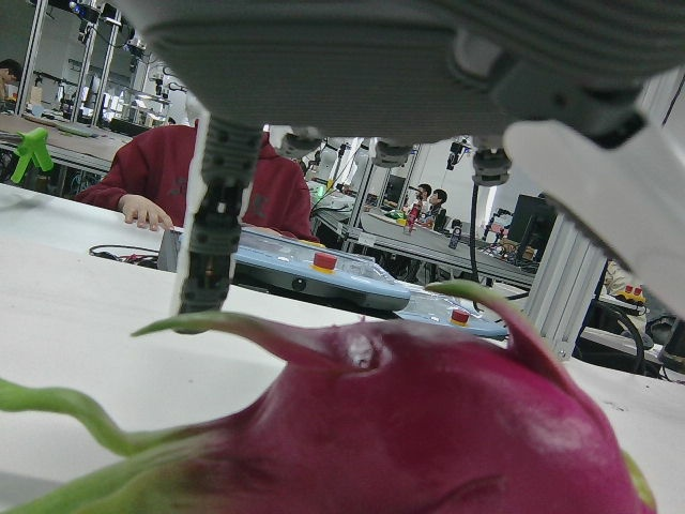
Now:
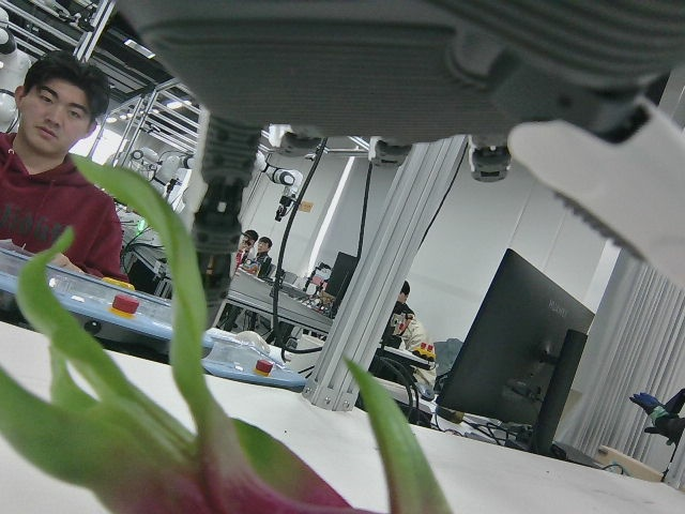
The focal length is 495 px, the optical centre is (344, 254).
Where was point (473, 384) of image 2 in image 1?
out of view
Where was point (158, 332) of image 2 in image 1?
[357, 286]
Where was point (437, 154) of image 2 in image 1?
hidden
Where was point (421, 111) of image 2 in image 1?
on the gripper
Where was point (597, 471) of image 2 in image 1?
out of view
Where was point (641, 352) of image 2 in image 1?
out of view
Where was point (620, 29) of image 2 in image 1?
on the gripper
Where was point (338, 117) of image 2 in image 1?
on the gripper
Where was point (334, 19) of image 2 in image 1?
on the gripper
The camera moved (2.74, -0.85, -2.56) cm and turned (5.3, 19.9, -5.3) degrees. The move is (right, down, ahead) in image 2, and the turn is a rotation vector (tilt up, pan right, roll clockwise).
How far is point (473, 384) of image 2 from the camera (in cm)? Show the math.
Same point in image 1: out of view, so can't triangulate
Estimated depth ≈ 94.8 cm
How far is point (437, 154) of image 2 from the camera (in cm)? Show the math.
Same point in image 1: hidden, so can't triangulate
Estimated depth ≈ 61.4 cm
